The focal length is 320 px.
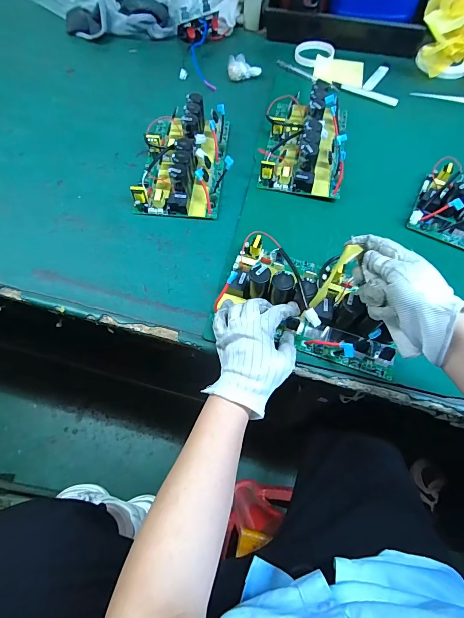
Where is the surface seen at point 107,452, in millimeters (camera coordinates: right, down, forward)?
(-401, 464, 1040)

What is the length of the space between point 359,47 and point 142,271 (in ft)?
2.476

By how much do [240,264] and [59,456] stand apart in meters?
0.972

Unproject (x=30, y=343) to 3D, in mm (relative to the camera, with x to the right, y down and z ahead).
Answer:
(-658, 114, 1052)

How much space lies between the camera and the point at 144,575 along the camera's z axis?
0.258m

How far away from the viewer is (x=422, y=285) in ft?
0.998

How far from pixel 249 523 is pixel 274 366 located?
1.597ft

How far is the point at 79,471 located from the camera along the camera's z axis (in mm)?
1020

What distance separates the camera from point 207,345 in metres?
0.432

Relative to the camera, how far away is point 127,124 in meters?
0.639

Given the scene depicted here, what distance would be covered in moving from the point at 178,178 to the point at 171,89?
1.065 feet

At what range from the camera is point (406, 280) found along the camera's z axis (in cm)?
31.2

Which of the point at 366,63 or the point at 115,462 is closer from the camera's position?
the point at 366,63

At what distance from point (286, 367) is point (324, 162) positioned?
39.1 cm

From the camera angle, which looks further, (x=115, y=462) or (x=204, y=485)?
(x=115, y=462)

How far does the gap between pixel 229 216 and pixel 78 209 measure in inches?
9.82

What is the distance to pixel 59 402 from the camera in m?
1.091

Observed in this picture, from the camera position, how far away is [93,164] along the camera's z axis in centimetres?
58.2

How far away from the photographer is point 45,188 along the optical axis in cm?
55.2

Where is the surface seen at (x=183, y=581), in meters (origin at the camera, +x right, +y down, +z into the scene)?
(-0.039, 0.219, 0.259)

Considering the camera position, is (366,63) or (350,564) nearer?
(350,564)

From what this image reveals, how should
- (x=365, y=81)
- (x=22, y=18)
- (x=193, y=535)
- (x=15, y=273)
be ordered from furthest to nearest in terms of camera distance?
1. (x=22, y=18)
2. (x=365, y=81)
3. (x=15, y=273)
4. (x=193, y=535)

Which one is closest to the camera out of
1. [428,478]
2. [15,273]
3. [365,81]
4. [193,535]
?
[193,535]
